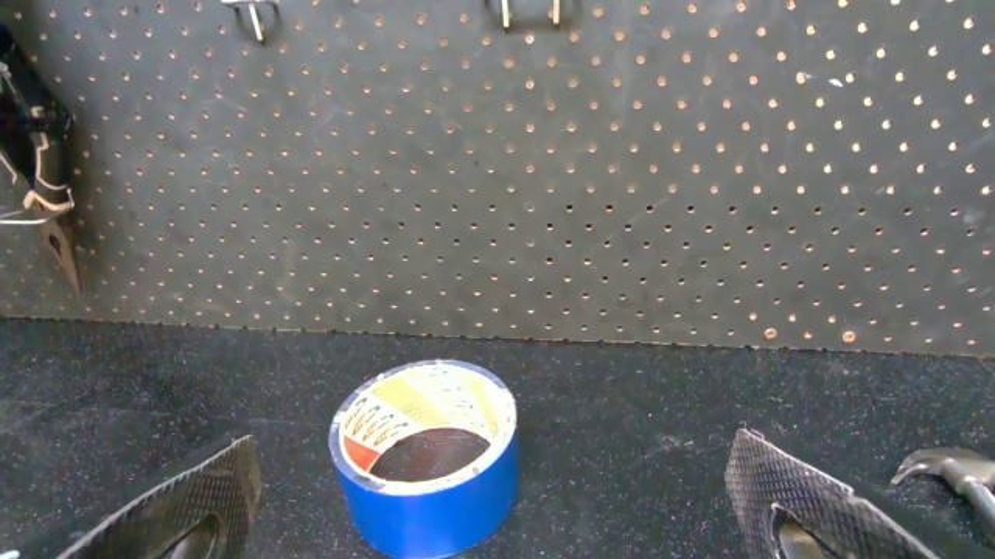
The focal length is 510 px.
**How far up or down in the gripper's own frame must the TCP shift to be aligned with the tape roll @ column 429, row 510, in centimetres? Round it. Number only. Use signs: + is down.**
12

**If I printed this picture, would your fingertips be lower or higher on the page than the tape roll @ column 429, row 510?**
higher

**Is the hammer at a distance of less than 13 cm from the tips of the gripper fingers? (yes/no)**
no

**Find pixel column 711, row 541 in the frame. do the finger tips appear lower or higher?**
higher

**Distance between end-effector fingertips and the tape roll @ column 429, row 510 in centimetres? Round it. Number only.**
15

